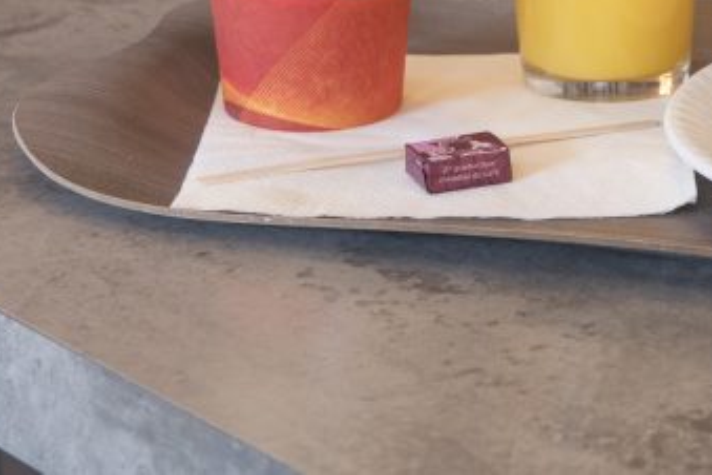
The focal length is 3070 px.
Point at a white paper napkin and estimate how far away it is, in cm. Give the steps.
Pixel: (444, 114)
Opposite edges: (192, 164), (671, 152)
Apparent size = √((671 - 192)² + (164 - 152)²) = 479 px
Real size ≈ 15.0 cm
Depth = focal length · real size / apparent size = 3070 · 15.0 / 479 = 96.1 cm
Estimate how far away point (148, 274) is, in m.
0.906
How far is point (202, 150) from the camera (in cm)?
96.7
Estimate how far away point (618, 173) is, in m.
0.953
